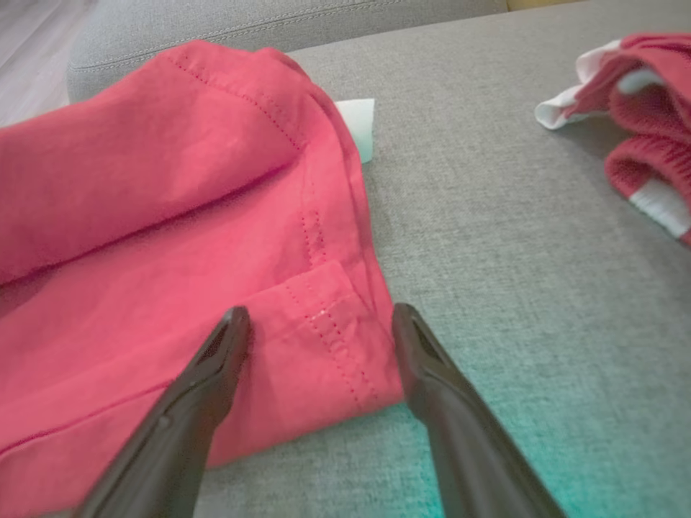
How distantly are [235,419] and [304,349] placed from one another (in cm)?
2.5

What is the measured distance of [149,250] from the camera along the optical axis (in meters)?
0.12

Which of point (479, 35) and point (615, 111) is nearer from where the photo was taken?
point (615, 111)

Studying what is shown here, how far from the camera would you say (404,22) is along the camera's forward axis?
0.41 meters

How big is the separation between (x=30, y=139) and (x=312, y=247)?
94 millimetres

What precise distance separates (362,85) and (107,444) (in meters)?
0.20

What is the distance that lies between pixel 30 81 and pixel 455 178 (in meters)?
1.79

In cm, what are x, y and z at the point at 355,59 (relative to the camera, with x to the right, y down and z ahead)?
(0.5, -12.2, 22.8)

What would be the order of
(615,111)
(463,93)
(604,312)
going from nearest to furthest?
1. (604,312)
2. (615,111)
3. (463,93)

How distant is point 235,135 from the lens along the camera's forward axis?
13.1 centimetres

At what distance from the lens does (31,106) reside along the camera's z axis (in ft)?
3.72

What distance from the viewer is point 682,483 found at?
0.264 feet

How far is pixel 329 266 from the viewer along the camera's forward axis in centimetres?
10.5

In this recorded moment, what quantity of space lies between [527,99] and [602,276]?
9.9 cm

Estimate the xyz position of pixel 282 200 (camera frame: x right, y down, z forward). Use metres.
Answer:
(-0.023, -0.021, 0.127)

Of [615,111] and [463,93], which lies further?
[463,93]

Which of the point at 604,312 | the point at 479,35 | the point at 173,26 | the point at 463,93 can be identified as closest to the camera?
the point at 604,312

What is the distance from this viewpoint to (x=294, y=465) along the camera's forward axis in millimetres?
86

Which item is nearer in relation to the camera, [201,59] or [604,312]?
[604,312]

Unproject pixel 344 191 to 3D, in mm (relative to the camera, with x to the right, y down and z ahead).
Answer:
(-1, -22, 120)

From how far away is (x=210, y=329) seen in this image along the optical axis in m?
0.10

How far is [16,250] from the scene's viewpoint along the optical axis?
0.11 meters

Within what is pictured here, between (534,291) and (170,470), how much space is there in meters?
0.11
